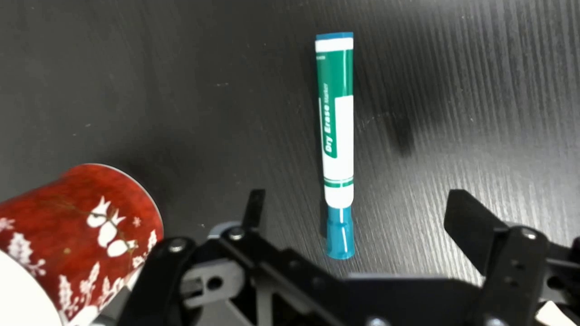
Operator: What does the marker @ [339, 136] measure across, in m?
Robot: 0.019 metres
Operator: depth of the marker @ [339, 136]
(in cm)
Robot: 18.3 centimetres
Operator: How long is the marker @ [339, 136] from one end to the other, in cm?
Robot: 13.5 centimetres
